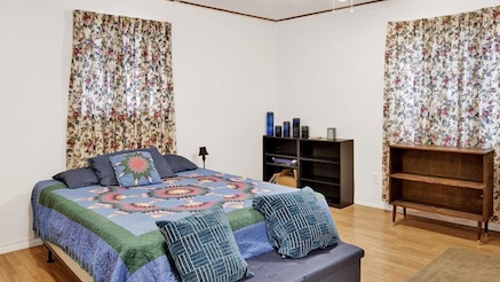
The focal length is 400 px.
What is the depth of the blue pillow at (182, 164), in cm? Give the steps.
Edges: (163, 156), (198, 168)
Actual span ≈ 42.2 cm
Apparent span = √((198 − 163)² + (168 − 156)²) = 37 px
Distance = focal length × actual span ÷ apparent span = 400 × 42.2 ÷ 37 = 456.2 cm
